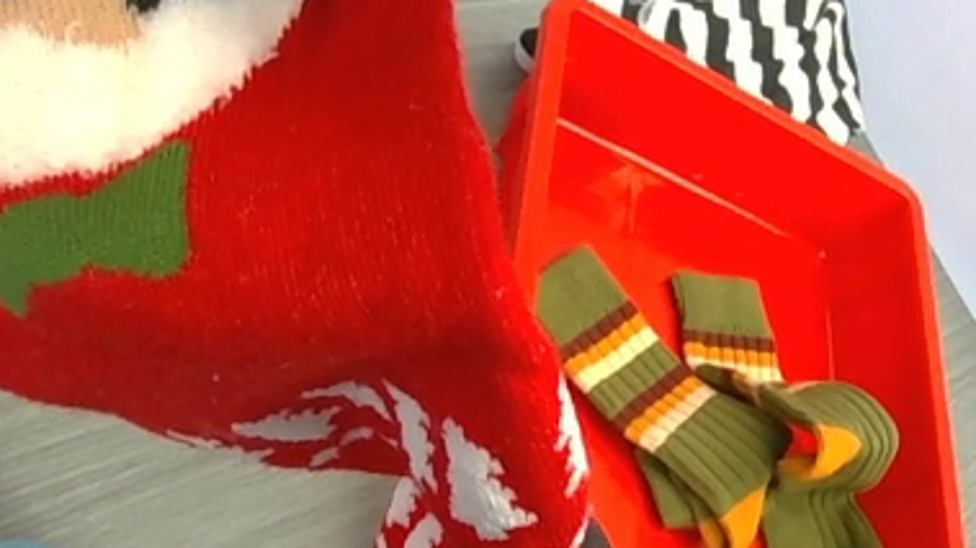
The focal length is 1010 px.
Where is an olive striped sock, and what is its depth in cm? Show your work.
Position in the image: (722, 448)
Edges: (560, 261), (763, 508)
Size in the image = √((763 - 560)² + (508 - 261)²) = 320 px
Actual size ≈ 17.7 cm
Depth = focal length · actual size / size in the image = 1010 · 17.7 / 320 = 55.9 cm
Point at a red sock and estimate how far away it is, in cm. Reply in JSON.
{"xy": [178, 117], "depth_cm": 8.5}
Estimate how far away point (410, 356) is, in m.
0.095
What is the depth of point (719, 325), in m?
0.626
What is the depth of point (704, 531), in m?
0.534
